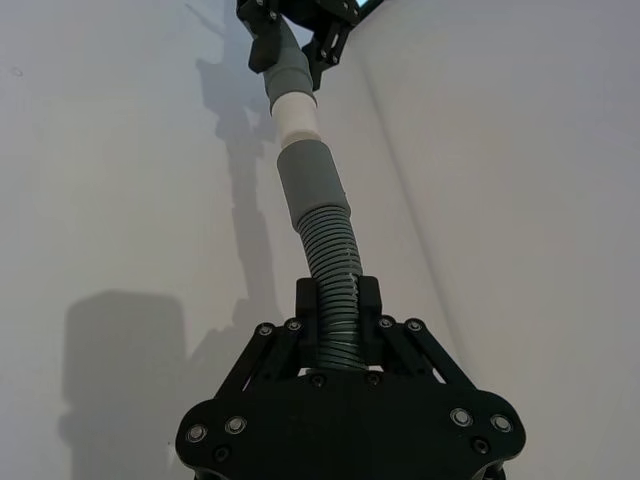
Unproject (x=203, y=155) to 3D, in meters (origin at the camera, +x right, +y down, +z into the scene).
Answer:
(-0.083, -0.059, 0.276)

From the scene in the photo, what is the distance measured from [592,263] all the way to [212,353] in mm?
399

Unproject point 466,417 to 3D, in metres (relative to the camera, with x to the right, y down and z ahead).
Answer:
(0.038, 0.046, 0.102)

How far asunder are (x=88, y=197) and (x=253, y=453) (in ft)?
0.523

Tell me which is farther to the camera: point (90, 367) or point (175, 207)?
point (175, 207)

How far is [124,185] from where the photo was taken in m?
0.216

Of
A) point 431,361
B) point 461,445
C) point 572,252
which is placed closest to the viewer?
point 461,445

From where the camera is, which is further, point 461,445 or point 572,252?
point 572,252

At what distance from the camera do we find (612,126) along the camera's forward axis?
1.393ft

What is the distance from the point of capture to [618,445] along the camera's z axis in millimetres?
364

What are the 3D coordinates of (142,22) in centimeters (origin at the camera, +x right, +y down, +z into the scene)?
(-14.0, -17.0, 30.3)

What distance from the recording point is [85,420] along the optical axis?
0.139 metres

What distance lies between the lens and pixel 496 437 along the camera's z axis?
0.318 ft

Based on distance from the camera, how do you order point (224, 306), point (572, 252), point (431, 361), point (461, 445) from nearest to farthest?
point (461, 445)
point (431, 361)
point (224, 306)
point (572, 252)

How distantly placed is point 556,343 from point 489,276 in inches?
4.20

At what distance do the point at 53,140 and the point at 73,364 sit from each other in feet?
0.393

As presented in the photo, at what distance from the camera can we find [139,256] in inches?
7.74

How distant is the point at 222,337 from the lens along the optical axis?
20.4cm

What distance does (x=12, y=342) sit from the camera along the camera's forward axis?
13.7cm

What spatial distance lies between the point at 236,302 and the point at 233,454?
0.135 meters

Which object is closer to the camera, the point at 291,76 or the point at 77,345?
the point at 77,345

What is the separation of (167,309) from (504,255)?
0.416 m

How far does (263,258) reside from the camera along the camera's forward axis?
0.870 feet
